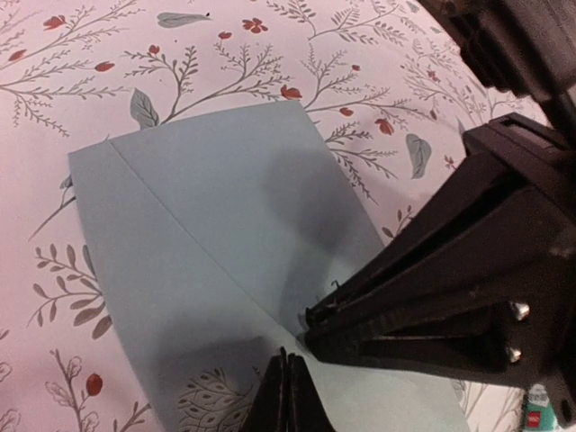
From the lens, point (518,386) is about 6.9 cm away.
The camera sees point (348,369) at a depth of 10.4 cm.
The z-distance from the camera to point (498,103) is 23.8 cm.
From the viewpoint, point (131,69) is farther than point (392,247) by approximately 4.1 cm.
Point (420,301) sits 6.5 cm from the camera.
